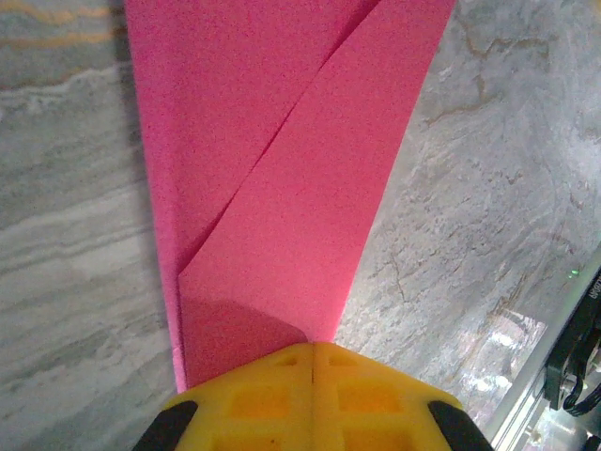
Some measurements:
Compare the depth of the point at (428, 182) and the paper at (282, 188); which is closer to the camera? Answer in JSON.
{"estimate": "paper at (282, 188)"}

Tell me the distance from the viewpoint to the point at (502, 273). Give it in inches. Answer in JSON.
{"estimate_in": 6.7}

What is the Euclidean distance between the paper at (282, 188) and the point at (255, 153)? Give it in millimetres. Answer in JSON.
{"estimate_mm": 9}

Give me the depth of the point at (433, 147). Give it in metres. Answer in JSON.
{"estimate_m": 0.108}

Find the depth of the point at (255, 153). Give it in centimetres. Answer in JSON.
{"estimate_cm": 6.7}

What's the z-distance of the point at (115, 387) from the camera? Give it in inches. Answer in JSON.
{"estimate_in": 2.5}

